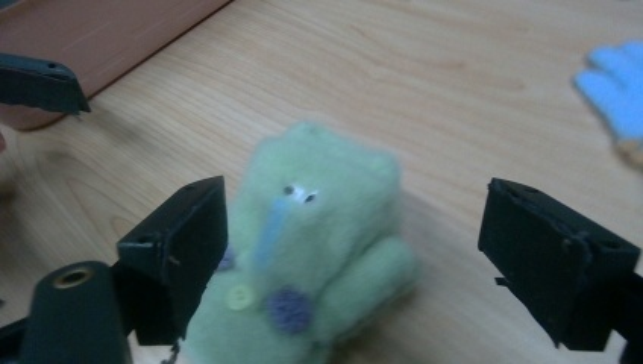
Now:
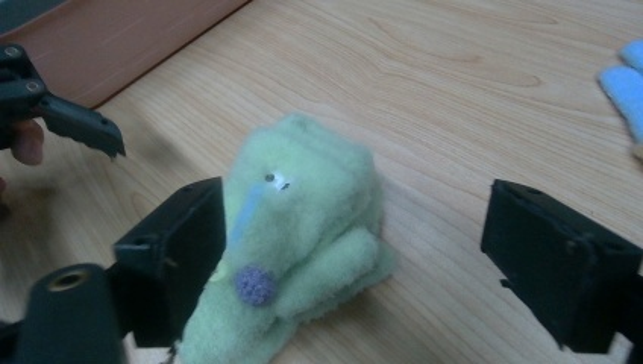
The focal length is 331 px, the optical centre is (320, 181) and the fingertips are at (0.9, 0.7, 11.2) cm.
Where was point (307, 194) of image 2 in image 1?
[338, 206]
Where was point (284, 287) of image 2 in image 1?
[320, 307]
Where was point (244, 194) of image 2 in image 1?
[266, 210]
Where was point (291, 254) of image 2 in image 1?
[325, 270]
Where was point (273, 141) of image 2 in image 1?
[288, 151]
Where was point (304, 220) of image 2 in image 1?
[335, 234]
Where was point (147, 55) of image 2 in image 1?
[114, 63]
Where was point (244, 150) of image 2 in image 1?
[257, 162]
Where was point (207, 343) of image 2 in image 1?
out of view
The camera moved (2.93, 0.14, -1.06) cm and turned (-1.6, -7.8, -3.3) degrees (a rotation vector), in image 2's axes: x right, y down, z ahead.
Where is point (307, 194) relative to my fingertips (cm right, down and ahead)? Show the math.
Match in image 1: (338, 206)
Lens distortion: small
Without the rotation = (338, 206) rotated by (1.6, 7.8, 3.3) degrees = (382, 199)
Disparity in x = 382 - 307 = 75 px
Pixels from centre = 382 - 320 = 62 px
Depth = (focal length * move right - pixels from centre * move ahead) / disparity = (331 * 2.93 - 62 * (-1.06)) / 75 = (969.83 - (-65.72)) / 75 = 1035.55 / 75 = 13.8 cm
Right of the camera = (x - centre x) * depth / focal length = (307 - 320) * 13.8 / 331 = -0.5 cm
Down from the camera = (y - centre y) * depth / focal length = (194 - 181) * 13.8 / 331 = 0.5 cm
From the fingertips = (right, down, depth) - fingertips = (-0.5, 0.5, 13.8) - (0.9, 0.7, 11.2) = (-1.4, -0.2, 2.6) cm
Between the fingers? no
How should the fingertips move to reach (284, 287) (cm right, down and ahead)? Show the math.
Match in image 1: (320, 307)
Lens distortion: small
Without the rotation = (320, 307) rotated by (1.6, 7.8, 3.3) degrees = (358, 299)
Disparity in x = 358 - 284 = 74 px
Pixels from centre = 358 - 320 = 38 px
Depth = (focal length * move right - pixels from centre * move ahead) / disparity = (331 * 2.93 - 38 * (-1.06)) / 74 = (969.83 - (-40.28)) / 74 = 1010.11 / 74 = 13.7 cm
Right of the camera = (x - centre x) * depth / focal length = (284 - 320) * 13.7 / 331 = -1.5 cm
Down from the camera = (y - centre y) * depth / focal length = (287 - 181) * 13.7 / 331 = 4.4 cm
From the fingertips = (right, down, depth) - fingertips = (-1.5, 4.4, 13.7) - (0.9, 0.7, 11.2) = (-2.4, 3.7, 2.5) cm
Between the fingers? no
